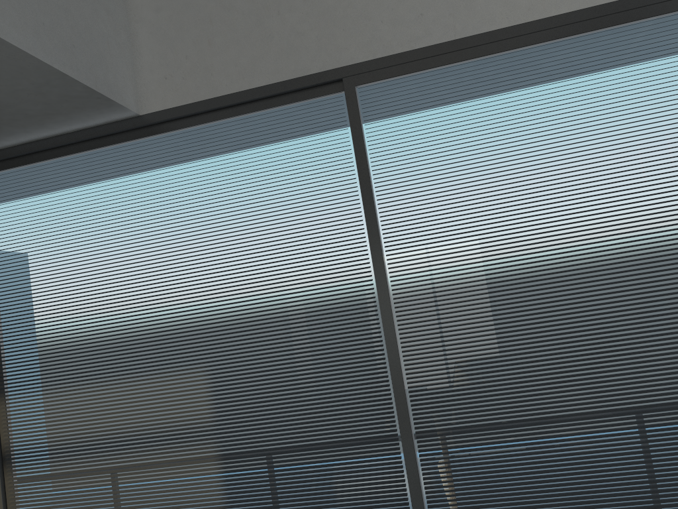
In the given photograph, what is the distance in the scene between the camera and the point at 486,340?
237cm

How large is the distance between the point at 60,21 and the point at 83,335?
137cm

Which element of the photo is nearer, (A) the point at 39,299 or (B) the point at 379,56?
(B) the point at 379,56

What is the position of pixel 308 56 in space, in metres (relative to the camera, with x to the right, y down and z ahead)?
(-0.13, -0.88, 2.61)

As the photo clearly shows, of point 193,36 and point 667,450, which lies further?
point 193,36

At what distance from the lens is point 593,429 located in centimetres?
227

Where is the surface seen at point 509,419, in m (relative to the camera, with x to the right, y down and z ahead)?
(0.68, 0.65, 2.34)

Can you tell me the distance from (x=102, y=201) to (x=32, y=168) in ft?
1.40

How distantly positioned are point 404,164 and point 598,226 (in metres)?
0.81

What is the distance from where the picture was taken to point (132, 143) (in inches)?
110

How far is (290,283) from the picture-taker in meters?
2.59

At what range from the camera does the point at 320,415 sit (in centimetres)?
250

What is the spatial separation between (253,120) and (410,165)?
2.47ft

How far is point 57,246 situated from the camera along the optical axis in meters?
2.81

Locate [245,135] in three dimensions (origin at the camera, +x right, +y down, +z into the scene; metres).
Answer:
(-0.43, -0.54, 2.68)

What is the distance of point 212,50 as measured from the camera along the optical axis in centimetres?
271

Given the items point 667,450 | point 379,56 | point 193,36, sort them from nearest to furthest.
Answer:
point 667,450, point 379,56, point 193,36

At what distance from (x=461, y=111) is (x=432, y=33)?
36 centimetres

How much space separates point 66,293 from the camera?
2811 mm

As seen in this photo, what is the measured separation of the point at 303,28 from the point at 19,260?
5.79 feet

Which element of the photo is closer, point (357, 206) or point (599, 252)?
point (599, 252)

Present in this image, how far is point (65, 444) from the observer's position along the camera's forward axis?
2727 millimetres

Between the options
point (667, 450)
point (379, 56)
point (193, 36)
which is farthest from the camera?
point (193, 36)
